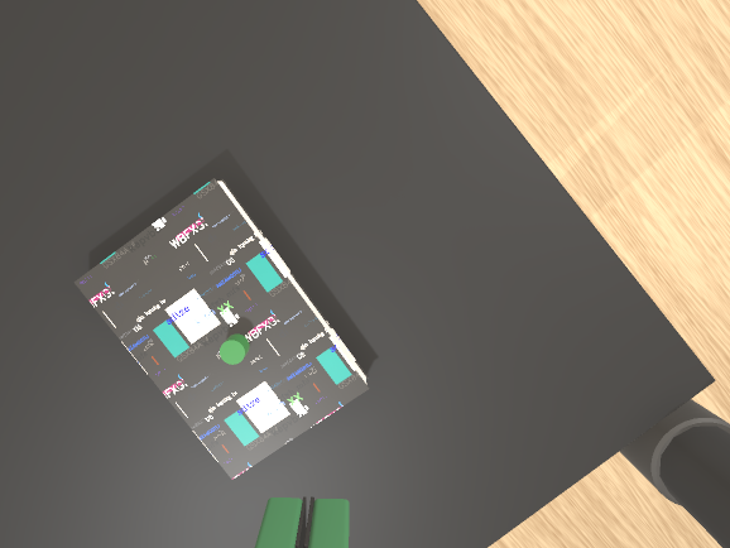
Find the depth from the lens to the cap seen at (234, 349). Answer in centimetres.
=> 42.9
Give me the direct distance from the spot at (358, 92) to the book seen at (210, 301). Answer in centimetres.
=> 22.0
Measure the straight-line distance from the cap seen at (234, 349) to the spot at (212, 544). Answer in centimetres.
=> 22.7
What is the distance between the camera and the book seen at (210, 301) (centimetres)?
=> 44.1
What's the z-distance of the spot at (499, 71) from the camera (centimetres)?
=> 122.2
